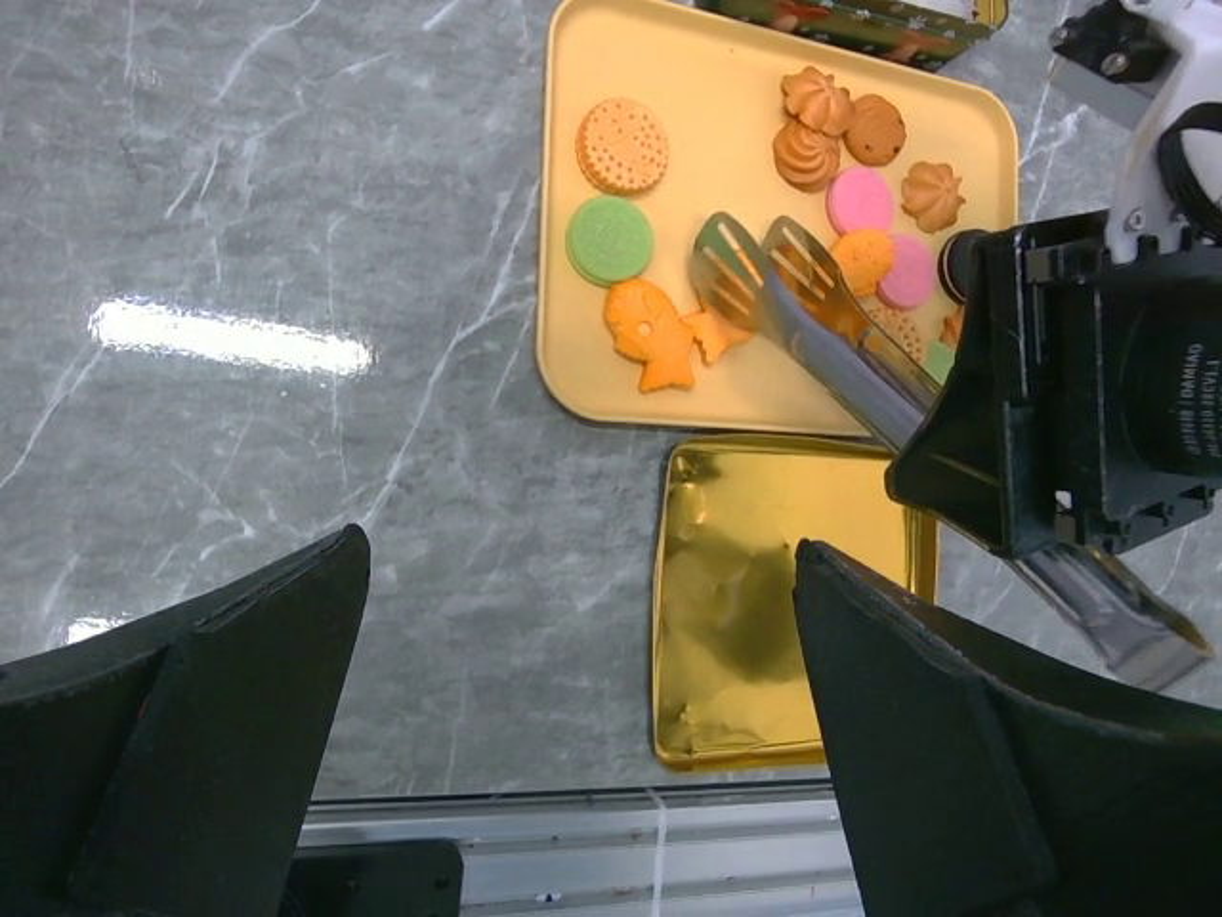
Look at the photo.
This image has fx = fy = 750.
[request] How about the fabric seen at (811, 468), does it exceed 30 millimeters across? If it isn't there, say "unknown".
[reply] unknown
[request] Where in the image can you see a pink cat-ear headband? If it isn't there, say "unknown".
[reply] unknown
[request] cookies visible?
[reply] yes
